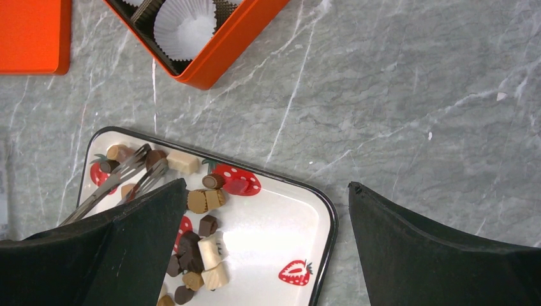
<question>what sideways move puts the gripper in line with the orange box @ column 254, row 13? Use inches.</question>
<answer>For the orange box @ column 254, row 13: 0.7 inches left.</answer>
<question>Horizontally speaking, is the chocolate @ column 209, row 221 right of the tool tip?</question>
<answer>no</answer>
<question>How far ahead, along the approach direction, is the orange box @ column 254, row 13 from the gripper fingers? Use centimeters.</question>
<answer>22.3 centimeters along the approach axis.</answer>
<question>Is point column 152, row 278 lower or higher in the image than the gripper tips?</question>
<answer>Point column 152, row 278 is lower in the image.</answer>
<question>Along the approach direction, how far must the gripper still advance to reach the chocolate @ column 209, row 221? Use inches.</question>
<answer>2.8 inches.</answer>
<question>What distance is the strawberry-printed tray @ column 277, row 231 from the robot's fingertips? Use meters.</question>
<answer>I estimate 0.198 meters.</answer>
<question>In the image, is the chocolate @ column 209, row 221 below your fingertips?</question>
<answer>Yes.</answer>
